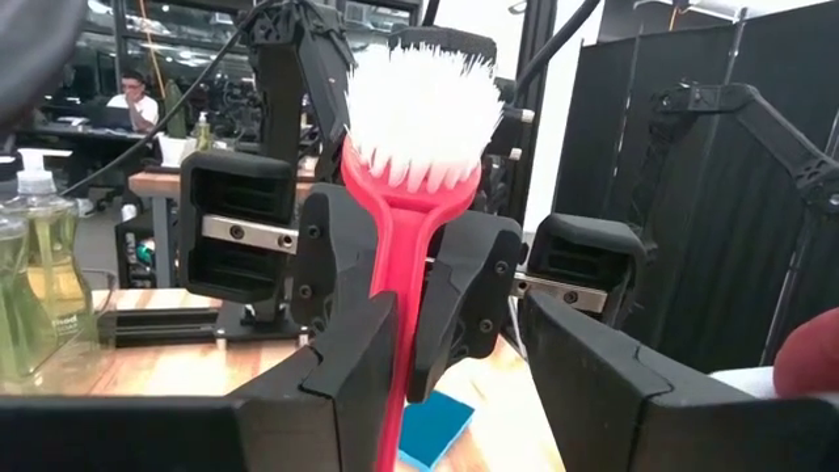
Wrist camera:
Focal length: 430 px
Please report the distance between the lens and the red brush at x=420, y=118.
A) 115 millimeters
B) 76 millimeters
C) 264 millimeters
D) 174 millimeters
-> A)
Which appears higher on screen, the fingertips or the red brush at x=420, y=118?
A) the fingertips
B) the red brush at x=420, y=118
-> B)
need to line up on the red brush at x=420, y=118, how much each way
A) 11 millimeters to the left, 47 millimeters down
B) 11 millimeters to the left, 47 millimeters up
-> B)
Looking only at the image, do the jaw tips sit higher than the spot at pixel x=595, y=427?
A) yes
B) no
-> A)
